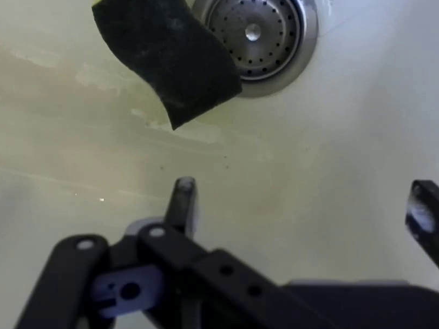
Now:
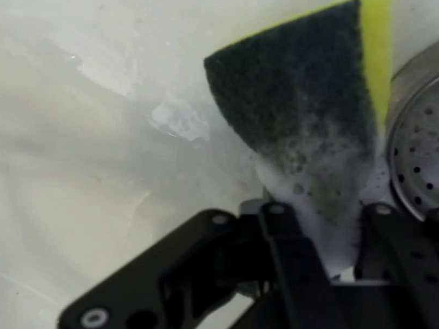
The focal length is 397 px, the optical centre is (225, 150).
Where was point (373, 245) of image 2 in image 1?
on the gripper
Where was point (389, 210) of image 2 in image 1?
on the gripper
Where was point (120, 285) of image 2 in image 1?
on the gripper
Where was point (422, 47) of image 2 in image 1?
out of view
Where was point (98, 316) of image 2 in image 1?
on the gripper
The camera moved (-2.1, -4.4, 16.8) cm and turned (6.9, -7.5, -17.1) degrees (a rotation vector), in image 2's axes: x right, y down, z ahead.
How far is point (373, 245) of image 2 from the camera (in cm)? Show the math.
Match in image 1: it moves with the camera, so can't triangulate
Estimated depth: about 12.1 cm
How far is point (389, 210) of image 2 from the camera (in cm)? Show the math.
Match in image 1: it moves with the camera, so can't triangulate
Estimated depth: about 12.7 cm
